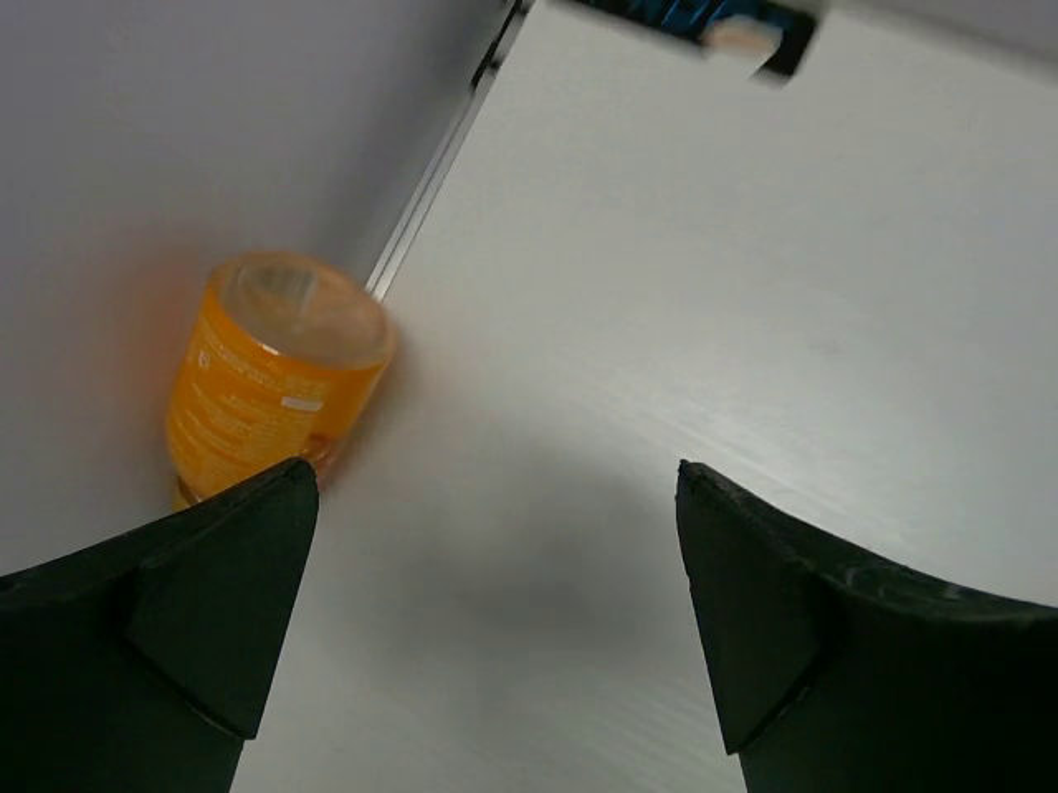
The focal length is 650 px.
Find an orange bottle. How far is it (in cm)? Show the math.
Position in the image: (291, 346)
Edge pixels: (184, 363), (356, 417)
Apparent size = sqrt((356 - 184)**2 + (417 - 363)**2) = 180 px
True size ~ 6.3 cm
Depth = focal length * true size / apparent size = 650 * 6.3 / 180 = 22.8 cm
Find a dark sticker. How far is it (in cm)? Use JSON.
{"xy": [754, 32], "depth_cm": 25.8}
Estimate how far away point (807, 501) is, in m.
0.238
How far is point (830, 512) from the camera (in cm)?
23.6
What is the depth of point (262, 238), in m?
0.253
